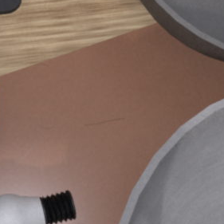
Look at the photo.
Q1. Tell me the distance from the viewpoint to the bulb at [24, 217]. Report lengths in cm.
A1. 16

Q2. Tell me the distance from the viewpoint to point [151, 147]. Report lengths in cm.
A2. 21

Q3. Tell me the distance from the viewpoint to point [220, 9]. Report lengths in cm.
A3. 24

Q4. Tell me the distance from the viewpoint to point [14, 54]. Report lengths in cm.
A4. 21

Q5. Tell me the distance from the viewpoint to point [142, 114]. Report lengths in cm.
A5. 21

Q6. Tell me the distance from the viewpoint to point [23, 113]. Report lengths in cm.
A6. 20

